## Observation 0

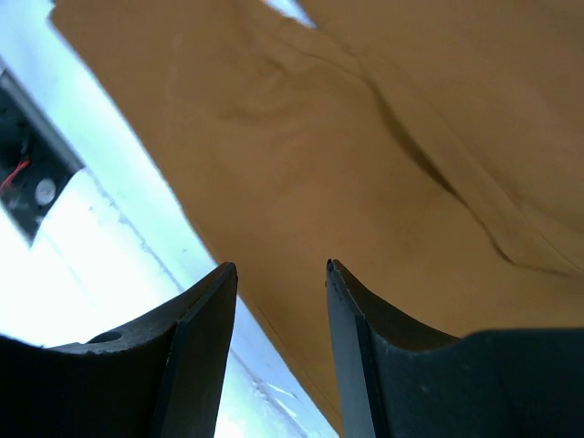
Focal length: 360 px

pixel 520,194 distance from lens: 251 mm.
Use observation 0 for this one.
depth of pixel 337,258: 300 mm.
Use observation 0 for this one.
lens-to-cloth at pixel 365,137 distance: 293 mm.
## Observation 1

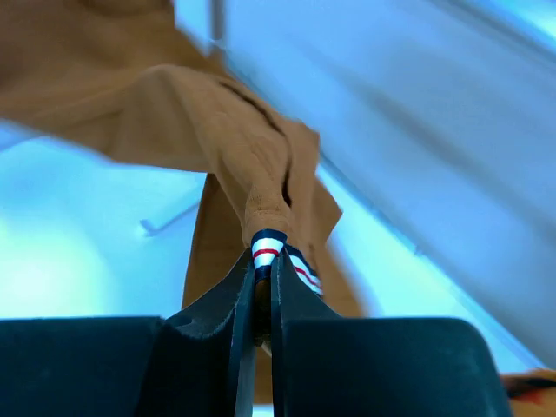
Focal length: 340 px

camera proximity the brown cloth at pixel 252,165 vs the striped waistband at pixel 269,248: The striped waistband.
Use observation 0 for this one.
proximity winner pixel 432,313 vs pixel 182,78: Pixel 432,313.
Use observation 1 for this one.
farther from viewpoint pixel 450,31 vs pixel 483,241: Pixel 483,241.
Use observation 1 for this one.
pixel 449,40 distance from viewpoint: 417 mm.
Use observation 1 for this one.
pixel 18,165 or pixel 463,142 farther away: Pixel 18,165.
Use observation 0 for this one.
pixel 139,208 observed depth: 378 mm.
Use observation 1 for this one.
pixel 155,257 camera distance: 600 mm.
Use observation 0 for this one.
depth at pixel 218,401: 119 mm.
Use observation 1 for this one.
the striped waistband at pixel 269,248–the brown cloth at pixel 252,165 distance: 51 mm.
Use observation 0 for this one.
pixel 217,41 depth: 349 mm.
